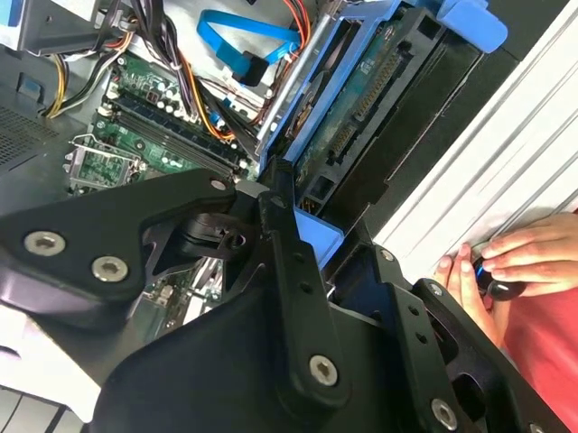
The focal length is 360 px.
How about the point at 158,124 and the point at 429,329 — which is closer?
the point at 429,329

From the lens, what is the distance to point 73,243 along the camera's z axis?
6.9cm

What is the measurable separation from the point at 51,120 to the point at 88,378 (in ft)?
1.268

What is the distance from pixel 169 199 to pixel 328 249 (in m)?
0.061

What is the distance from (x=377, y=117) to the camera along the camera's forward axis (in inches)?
4.72

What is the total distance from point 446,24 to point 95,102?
0.373m

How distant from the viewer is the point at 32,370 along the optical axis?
0.066 meters

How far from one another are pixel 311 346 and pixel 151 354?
2.9 cm

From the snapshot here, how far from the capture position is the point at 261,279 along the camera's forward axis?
92 millimetres

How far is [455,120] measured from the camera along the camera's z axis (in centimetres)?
21.2

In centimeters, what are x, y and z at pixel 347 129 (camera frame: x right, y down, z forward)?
(2.1, -3.0, 12.5)

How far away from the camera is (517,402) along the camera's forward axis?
0.085 m

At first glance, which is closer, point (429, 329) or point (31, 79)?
point (429, 329)

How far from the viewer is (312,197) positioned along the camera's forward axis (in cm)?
13.7

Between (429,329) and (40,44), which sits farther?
(40,44)

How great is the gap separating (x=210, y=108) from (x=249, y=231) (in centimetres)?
23.8

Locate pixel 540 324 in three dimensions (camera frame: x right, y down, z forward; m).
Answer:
(0.414, 0.181, 0.578)

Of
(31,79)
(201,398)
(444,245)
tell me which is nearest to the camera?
(201,398)

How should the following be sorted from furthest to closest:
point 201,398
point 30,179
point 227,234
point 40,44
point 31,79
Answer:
point 31,79 > point 30,179 > point 40,44 > point 227,234 > point 201,398

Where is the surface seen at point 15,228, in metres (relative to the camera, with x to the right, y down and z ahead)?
(-0.051, 0.003, 0.066)

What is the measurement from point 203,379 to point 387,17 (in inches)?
4.81

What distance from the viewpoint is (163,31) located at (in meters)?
0.274

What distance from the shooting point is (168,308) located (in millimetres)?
442
